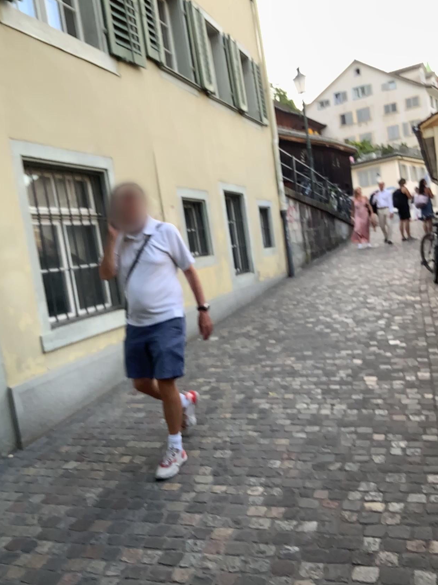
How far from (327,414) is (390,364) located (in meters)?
1.12

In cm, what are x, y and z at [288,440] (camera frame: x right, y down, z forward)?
(44, 93, 356)

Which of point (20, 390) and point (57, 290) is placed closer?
point (20, 390)

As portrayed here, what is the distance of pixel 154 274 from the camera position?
3401 mm

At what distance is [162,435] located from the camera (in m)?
3.90

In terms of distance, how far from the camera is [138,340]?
341 cm

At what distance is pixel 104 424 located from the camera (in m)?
4.21

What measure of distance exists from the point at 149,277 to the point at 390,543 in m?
1.91

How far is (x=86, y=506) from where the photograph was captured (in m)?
3.07

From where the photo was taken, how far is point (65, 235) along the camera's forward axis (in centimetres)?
497

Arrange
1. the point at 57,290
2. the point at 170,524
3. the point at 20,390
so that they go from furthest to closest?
the point at 57,290
the point at 20,390
the point at 170,524

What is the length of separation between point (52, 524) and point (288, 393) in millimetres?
2097

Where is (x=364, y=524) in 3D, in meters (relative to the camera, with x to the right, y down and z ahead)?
(0.66, 1.05, 2.55)

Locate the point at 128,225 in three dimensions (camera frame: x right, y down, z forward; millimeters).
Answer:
(-545, -404, 3400)

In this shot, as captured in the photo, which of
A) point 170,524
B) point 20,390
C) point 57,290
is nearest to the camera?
point 170,524

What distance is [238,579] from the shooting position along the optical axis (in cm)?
230

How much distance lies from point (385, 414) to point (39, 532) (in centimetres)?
224

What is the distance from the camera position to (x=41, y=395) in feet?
13.9

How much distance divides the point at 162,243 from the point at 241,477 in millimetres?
1415

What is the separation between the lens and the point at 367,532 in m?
2.49

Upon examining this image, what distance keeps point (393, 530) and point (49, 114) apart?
412 cm
